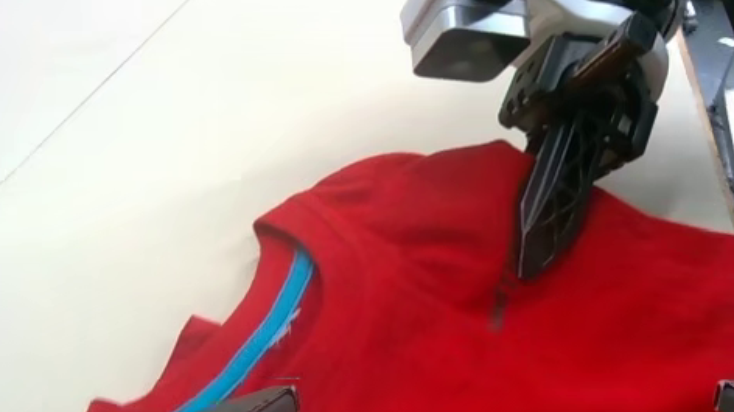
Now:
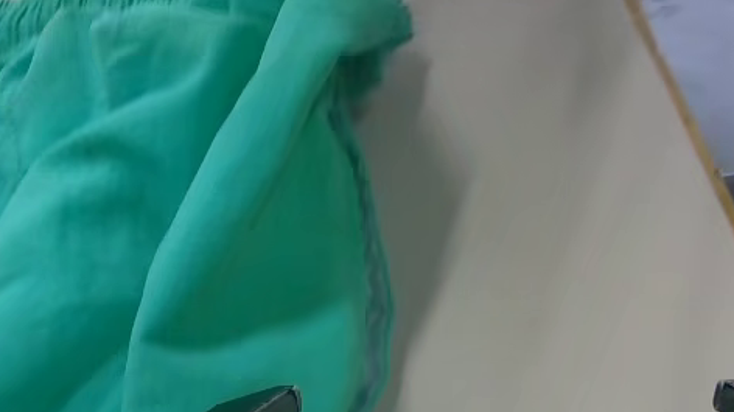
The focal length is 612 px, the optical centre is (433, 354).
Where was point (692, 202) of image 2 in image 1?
out of view
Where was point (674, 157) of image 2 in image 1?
out of view
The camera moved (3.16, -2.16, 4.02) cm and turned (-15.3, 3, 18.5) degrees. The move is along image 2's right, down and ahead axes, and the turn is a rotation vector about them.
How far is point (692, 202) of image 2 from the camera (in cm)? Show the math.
Match in image 1: out of view, so can't triangulate
Estimated depth ≈ 18.1 cm
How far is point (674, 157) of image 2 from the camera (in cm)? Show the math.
Match in image 1: out of view, so can't triangulate
Estimated depth ≈ 18.9 cm
